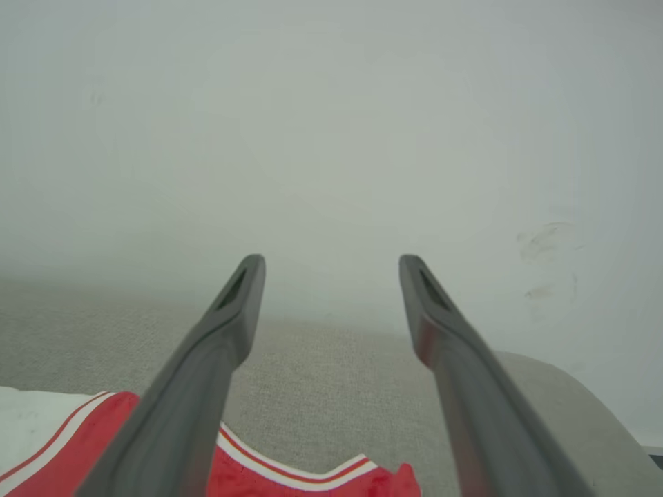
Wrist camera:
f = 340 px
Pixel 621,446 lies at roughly 12 in from the camera.
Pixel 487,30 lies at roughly 18 in from the camera.
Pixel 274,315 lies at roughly 25 in from the camera.
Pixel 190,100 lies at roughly 20 in from the camera.
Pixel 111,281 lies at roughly 25 in from the camera.
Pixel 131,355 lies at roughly 13 in from the camera.
